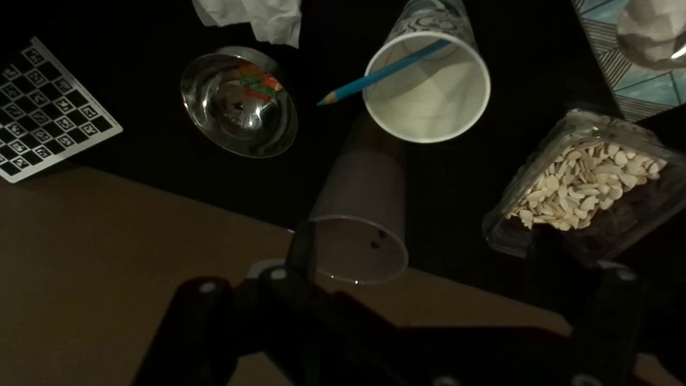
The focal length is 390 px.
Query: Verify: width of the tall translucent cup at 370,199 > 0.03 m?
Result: Yep
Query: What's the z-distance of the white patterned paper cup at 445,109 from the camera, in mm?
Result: About 316 mm from the camera.
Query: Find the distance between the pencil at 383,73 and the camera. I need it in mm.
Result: That's 279 mm.
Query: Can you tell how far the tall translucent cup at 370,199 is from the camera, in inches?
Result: That's 12.7 in.
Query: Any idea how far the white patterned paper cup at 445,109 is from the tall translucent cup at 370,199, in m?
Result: Close to 0.094 m.
